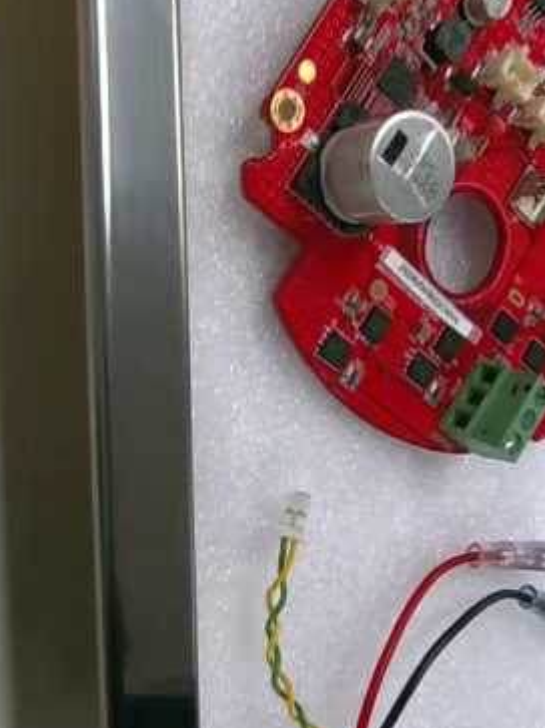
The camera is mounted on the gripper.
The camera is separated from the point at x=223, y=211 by 5 in.
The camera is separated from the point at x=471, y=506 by 6 in.
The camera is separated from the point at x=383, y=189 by 5 in.
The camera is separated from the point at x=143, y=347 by 4 in.
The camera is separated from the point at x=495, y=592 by 6 in.
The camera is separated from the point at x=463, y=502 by 6 in.
